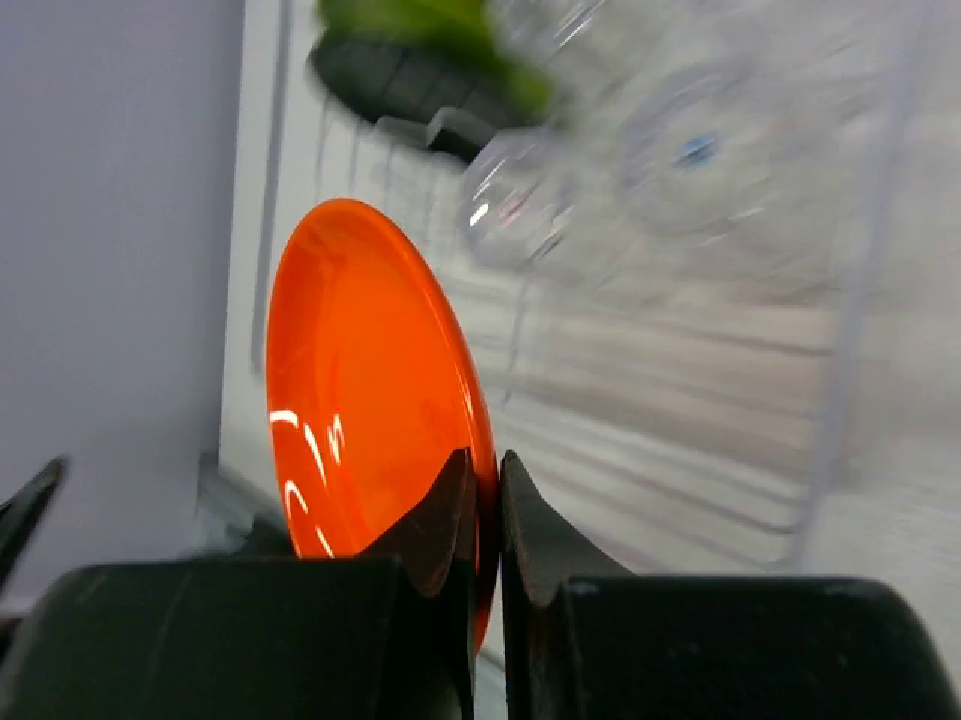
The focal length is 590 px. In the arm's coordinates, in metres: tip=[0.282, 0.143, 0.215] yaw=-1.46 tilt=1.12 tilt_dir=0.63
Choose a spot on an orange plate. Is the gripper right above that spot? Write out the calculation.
Orange plate: pixel (376, 398)
Spot straight below the gripper: (785, 410)
Error right in the image ≈ -0.061 m
Error up in the image ≈ 0.009 m
Image right, in the arm's axes = (cos(yaw), sin(yaw)) = (cos(-1.46), sin(-1.46)) = (0.111, -0.994)
Image up, in the arm's axes = (-sin(yaw), cos(yaw)) = (0.994, 0.111)
Move = error right · image right + error up · image up = -0.061 · (0.111, -0.994) + 0.009 · (0.994, 0.111) = (0.002, 0.062) m
Target = tip + move = (0.282, 0.143) + (0.002, 0.062) = (0.284, 0.205) m
Length of the move = √(0.002² + 0.062²) = 0.062 m
Lined up (within 0.02 m)? 0.062 ≥ 0.02, so no
